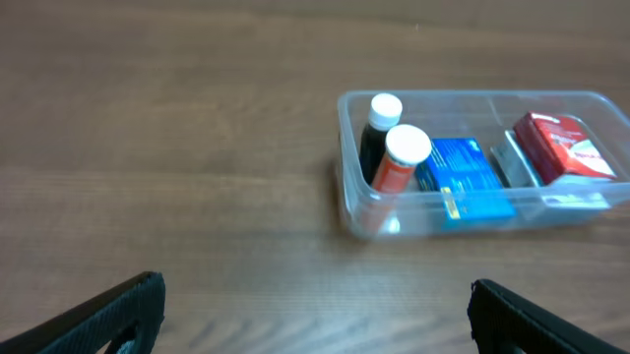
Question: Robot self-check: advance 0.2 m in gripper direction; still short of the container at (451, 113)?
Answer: yes

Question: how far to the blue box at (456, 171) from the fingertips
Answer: 0.308 m

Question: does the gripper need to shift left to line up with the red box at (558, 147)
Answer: no

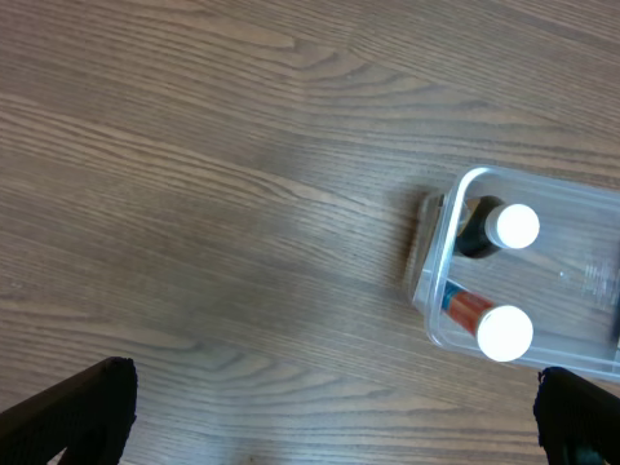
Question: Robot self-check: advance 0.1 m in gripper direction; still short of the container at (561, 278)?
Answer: yes

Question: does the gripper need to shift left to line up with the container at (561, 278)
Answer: no

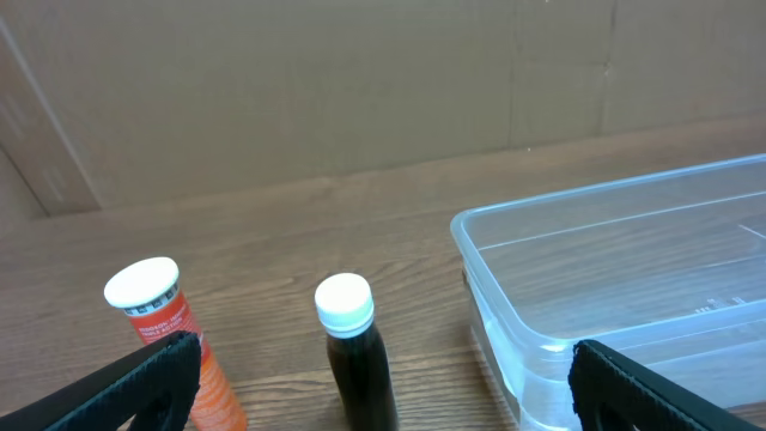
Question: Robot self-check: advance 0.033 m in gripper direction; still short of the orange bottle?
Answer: yes

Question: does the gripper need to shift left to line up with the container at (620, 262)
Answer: no

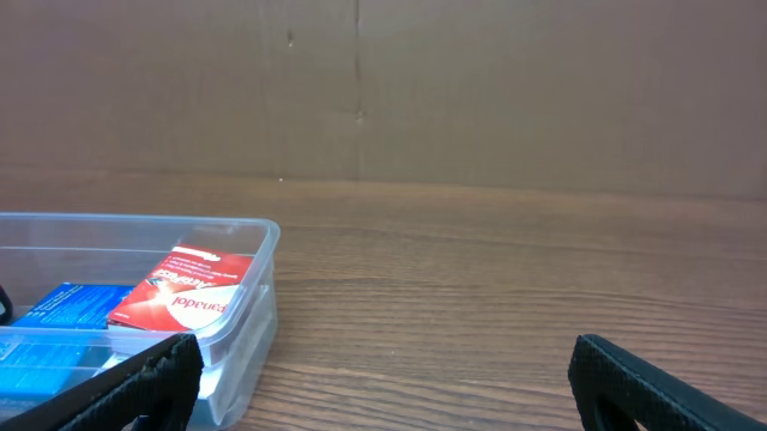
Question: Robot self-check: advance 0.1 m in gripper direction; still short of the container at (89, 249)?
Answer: yes

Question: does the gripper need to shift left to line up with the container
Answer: yes

